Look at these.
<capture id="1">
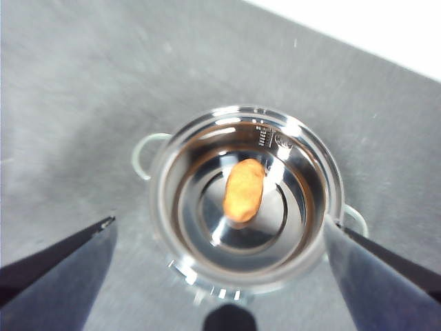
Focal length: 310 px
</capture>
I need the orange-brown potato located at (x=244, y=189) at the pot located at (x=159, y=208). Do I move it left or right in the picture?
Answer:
left
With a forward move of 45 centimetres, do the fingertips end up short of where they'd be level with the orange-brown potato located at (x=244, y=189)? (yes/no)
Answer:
no
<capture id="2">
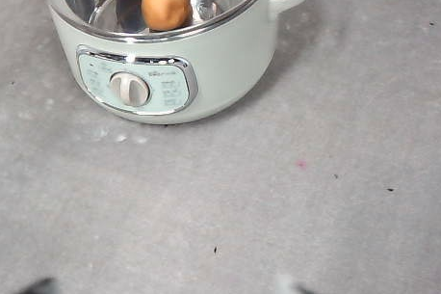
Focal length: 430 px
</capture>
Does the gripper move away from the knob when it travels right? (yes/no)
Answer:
yes
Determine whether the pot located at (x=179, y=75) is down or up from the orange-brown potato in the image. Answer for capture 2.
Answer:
down
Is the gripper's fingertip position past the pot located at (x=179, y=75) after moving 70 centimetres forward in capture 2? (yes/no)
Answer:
yes
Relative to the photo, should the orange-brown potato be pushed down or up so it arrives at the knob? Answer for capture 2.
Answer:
down
